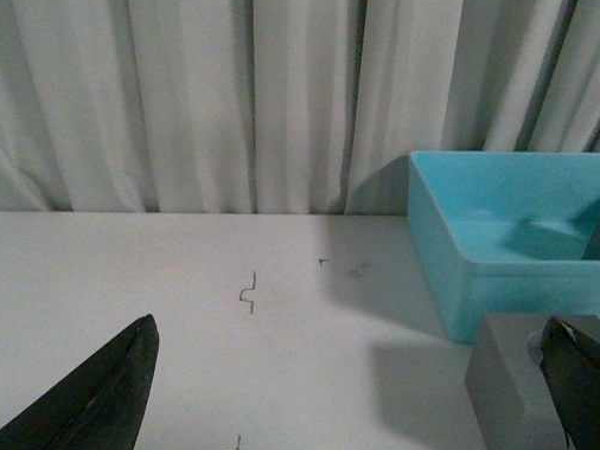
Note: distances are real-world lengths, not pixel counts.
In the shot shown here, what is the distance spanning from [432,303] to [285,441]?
0.22m

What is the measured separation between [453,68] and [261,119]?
9.08 inches

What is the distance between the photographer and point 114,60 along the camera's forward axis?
0.53 metres

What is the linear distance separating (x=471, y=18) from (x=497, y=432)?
0.42 metres

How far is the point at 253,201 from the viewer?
0.65 m

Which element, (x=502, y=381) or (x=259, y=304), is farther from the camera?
(x=259, y=304)

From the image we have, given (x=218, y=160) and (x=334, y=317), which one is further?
(x=218, y=160)

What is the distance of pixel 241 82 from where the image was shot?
1.789ft

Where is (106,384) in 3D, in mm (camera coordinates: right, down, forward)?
(-32, 26, 78)

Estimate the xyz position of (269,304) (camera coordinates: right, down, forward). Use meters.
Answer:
(-0.032, 0.084, 0.495)

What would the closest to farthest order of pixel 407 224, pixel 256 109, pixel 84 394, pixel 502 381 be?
pixel 84 394, pixel 502 381, pixel 256 109, pixel 407 224

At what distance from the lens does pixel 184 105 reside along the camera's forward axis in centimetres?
55.5

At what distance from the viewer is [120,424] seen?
83 millimetres

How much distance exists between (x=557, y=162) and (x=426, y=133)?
0.17m

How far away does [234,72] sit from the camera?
53.8 centimetres

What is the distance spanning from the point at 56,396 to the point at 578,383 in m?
0.09

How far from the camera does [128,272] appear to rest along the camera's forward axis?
0.54 meters

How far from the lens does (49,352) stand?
0.44 m

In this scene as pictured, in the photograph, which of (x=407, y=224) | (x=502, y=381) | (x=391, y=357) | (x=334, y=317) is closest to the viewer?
(x=502, y=381)

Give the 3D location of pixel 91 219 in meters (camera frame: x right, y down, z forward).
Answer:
(-0.281, -0.007, 0.635)

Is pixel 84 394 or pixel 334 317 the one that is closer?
pixel 84 394

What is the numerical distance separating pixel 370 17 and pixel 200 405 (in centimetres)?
41.2

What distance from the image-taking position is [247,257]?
1.856 ft
